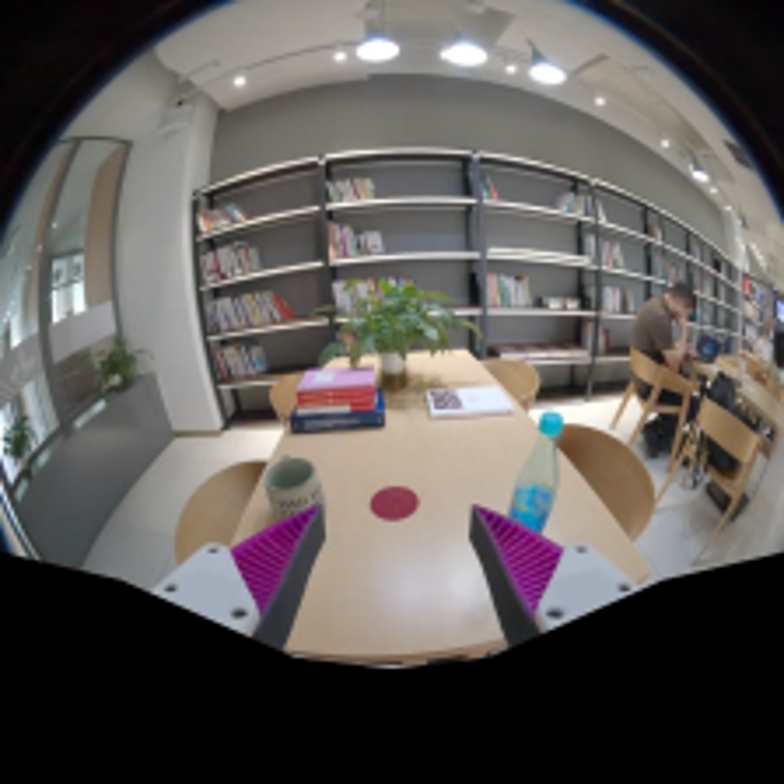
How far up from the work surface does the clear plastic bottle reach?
~22.0 cm.

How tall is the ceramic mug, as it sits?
~9.3 cm.

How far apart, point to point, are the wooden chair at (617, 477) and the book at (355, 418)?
~72.4 cm.

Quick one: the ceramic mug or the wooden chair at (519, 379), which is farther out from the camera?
The wooden chair.

